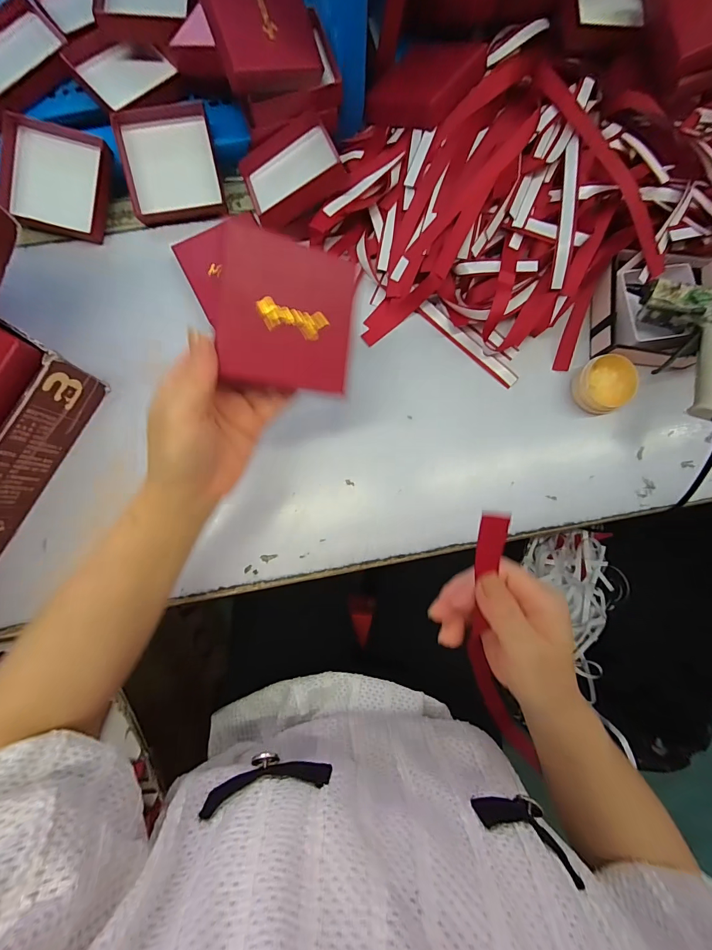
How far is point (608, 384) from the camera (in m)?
0.354
